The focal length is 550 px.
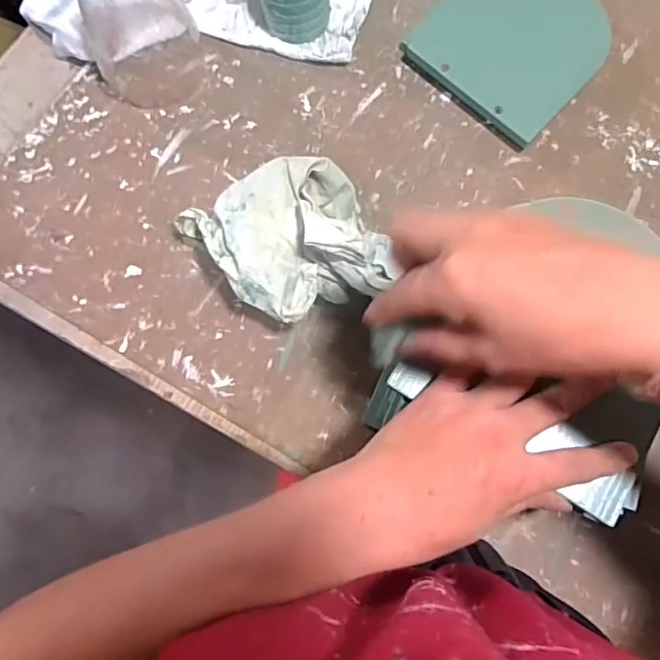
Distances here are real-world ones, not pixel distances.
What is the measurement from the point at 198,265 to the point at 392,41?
0.974 feet

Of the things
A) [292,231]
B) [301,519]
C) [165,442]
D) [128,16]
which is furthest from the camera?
[165,442]

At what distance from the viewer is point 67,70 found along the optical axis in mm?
548

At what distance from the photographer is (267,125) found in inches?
20.42

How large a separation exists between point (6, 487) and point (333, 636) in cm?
143.3

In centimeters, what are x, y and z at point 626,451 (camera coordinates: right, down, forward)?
(16.6, 6.7, 29.5)

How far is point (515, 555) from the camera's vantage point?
42.4 cm

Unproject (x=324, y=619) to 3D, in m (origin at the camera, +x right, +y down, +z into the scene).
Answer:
(-0.001, 0.123, 0.243)

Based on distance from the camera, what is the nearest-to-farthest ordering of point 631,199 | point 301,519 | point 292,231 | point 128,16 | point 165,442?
point 301,519, point 292,231, point 631,199, point 128,16, point 165,442

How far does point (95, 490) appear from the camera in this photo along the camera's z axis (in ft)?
4.54

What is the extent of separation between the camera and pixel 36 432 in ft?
4.65

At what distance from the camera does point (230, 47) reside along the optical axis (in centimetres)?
53.5

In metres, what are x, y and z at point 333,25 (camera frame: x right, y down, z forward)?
(0.005, -0.307, 0.532)

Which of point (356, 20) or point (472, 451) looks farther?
point (356, 20)

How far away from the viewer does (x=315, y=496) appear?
273mm

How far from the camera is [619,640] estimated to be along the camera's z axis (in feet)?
1.33

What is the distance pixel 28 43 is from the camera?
0.55m

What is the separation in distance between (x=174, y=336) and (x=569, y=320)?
1.148ft

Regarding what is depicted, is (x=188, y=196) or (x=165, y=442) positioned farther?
(x=165, y=442)

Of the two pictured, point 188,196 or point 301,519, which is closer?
point 301,519

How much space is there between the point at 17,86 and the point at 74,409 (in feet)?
3.27

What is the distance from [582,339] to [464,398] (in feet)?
0.30

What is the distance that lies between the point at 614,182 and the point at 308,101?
303mm
